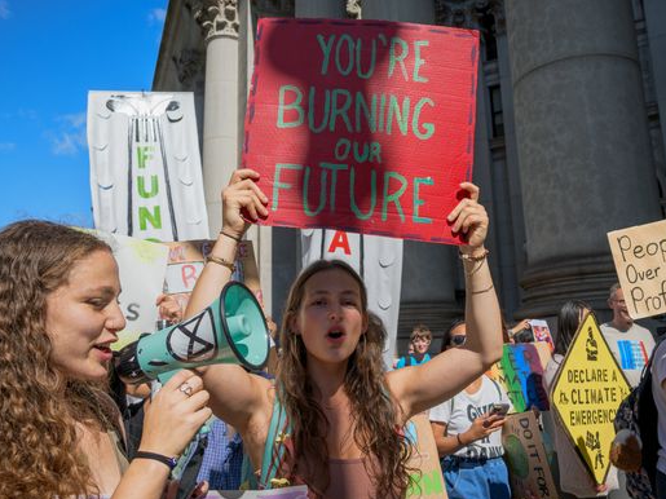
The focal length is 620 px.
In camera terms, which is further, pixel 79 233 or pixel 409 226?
pixel 409 226

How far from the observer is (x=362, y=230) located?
2.84 m

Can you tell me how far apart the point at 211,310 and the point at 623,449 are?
2569 millimetres

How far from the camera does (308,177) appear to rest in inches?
113

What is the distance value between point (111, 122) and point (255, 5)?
11.5 m

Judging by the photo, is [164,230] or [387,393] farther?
[164,230]

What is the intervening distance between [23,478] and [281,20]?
2.39 meters

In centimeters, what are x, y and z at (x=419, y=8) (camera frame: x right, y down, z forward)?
(135, -376, 959)

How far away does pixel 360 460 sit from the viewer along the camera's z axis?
7.44 ft

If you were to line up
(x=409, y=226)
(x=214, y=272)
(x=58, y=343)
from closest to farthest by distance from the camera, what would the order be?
(x=58, y=343)
(x=214, y=272)
(x=409, y=226)

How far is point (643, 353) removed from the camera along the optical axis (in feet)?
17.3

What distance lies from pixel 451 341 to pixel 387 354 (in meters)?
0.91

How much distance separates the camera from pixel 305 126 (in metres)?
2.94

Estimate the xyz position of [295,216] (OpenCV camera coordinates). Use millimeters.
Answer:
(-170, -150, 2803)

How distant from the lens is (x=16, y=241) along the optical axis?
1.63 m

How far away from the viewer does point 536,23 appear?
6173 mm

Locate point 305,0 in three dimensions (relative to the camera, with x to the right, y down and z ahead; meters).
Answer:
(-0.55, -5.07, 12.54)

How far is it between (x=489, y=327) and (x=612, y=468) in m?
2.79

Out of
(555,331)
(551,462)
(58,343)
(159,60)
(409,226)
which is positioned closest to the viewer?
(58,343)

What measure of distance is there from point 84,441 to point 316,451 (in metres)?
0.88

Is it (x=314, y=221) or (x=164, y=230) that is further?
(x=164, y=230)

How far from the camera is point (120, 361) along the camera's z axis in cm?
170

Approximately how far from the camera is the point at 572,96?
5894 mm
